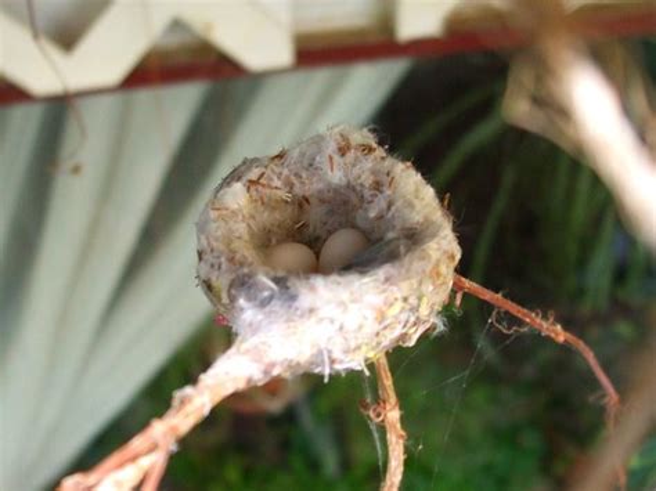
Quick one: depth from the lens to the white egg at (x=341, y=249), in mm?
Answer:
252 mm
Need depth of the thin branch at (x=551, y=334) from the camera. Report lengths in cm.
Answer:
24.2 cm
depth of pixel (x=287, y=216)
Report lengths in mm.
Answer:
269 mm
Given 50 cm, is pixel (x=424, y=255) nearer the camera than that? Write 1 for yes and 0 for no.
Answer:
1
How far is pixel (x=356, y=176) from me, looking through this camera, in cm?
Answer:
25.6 cm
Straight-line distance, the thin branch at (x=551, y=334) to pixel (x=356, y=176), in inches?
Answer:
1.8 in
